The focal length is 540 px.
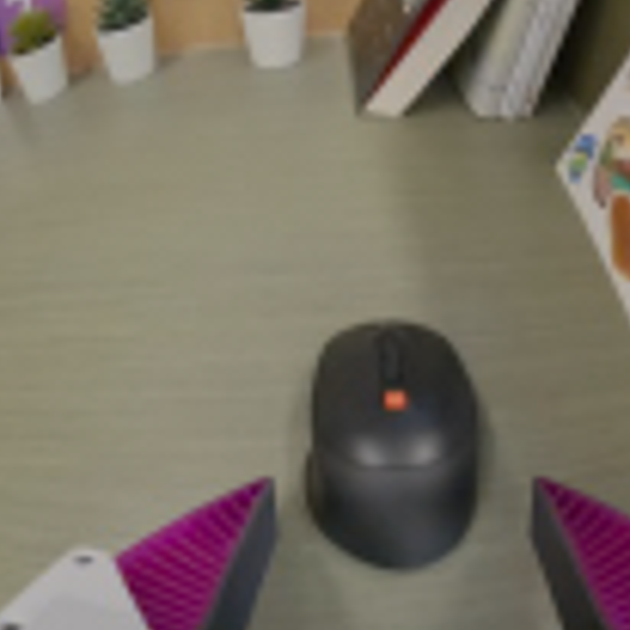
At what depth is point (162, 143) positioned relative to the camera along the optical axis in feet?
1.26

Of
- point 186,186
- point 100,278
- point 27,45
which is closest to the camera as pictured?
point 100,278

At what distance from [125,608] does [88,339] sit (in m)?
0.21

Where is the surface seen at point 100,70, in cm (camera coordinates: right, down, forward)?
(-23.7, -25.2, 49.5)

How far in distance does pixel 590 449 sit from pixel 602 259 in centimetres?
12.1

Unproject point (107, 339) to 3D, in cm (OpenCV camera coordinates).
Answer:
(-11.2, 1.4, 27.1)

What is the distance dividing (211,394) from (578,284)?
7.81 inches

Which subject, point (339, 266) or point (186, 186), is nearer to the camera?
point (339, 266)

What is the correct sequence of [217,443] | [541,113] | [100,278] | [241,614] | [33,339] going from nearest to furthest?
[241,614] < [217,443] < [33,339] < [100,278] < [541,113]

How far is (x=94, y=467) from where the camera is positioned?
0.740ft

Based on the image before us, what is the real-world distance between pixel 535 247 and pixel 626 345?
8.0 cm

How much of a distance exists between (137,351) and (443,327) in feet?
0.51

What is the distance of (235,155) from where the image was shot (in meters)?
0.36

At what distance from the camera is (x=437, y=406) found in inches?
7.45

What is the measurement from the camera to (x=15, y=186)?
1.228 ft

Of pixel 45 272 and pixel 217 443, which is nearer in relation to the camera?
pixel 217 443

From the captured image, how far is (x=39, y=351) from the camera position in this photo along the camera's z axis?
0.885 feet

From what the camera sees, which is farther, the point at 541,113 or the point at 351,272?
the point at 541,113

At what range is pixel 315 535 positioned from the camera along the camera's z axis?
0.20m

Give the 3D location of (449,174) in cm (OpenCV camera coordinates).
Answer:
(8.6, -9.1, 33.1)

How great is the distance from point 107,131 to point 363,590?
0.39 metres

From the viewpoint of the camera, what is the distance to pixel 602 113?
0.920ft

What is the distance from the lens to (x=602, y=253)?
0.27m
